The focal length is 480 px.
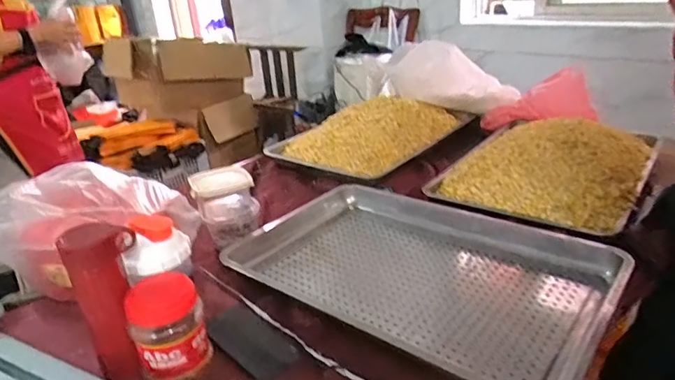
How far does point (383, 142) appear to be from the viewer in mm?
1359

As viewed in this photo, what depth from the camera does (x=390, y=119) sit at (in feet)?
4.738

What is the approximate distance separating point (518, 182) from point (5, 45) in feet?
5.721

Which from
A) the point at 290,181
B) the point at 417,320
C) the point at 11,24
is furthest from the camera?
the point at 11,24

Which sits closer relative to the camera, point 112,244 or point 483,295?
point 112,244

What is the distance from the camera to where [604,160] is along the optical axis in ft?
3.597

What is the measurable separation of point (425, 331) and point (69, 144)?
1908mm

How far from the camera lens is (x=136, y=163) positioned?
2.461m

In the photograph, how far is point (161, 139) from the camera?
2665 mm

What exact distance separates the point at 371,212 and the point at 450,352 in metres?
0.467

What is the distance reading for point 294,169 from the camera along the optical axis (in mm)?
1398

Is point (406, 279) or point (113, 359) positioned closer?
point (113, 359)

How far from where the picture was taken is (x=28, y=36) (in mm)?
1722

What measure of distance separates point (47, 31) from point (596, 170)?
1.891 metres

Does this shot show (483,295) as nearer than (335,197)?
Yes

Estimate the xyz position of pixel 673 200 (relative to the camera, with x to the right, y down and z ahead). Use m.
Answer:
(0.592, 0.019, 0.848)

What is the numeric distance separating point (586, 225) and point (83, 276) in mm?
889

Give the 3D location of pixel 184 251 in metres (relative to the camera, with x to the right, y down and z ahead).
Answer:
(-0.220, 0.089, 0.695)

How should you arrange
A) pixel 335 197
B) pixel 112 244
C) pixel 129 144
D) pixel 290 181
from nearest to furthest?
1. pixel 112 244
2. pixel 335 197
3. pixel 290 181
4. pixel 129 144

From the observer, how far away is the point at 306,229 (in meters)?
1.053

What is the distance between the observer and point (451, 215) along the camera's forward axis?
0.977m

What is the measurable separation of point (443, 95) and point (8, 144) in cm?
160.2

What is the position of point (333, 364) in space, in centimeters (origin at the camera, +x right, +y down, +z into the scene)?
(-0.5, 23.7, 65.5)
